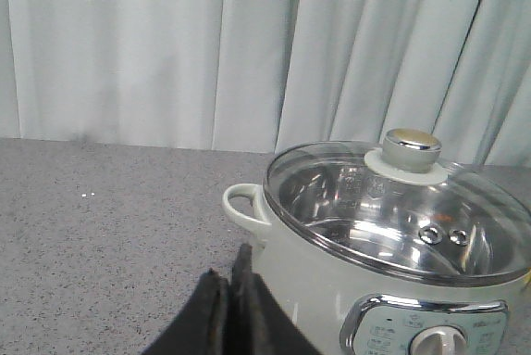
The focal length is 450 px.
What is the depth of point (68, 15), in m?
0.666
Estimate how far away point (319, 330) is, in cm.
35.6
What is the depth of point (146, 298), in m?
0.460
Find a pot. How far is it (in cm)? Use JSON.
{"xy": [416, 294], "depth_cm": 31.5}
